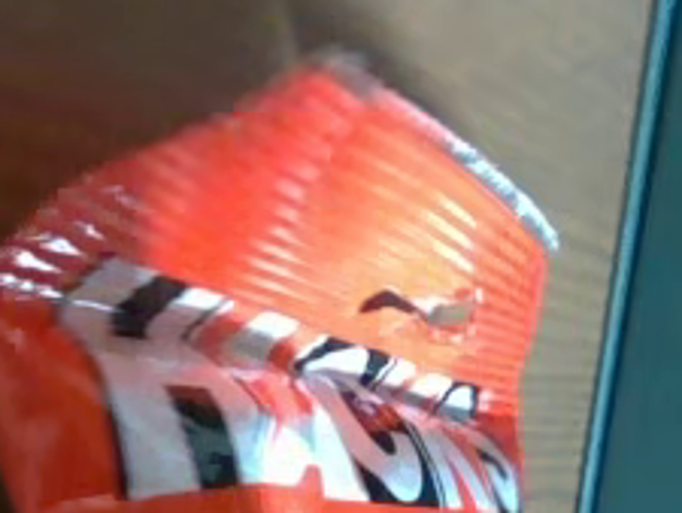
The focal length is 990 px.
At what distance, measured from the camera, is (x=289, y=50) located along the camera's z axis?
0.431ft

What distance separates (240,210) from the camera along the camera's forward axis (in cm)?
11.9

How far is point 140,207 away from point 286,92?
0.097ft

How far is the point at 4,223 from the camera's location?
10.5 cm

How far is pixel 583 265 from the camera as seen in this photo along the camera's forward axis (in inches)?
8.46

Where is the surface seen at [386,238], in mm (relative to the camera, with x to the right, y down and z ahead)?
(6, -2, 141)

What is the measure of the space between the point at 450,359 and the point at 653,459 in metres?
0.101

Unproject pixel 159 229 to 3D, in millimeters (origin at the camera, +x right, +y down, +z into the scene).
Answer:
(-21, -3, 110)

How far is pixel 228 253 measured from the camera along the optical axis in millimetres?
117

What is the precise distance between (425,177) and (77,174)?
2.20 inches

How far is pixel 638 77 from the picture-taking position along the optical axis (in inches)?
8.20

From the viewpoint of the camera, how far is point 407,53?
15.0cm

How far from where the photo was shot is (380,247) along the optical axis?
140 millimetres

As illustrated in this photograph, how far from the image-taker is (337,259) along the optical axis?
133 mm

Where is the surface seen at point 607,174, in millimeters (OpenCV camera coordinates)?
(54, -16, 211)
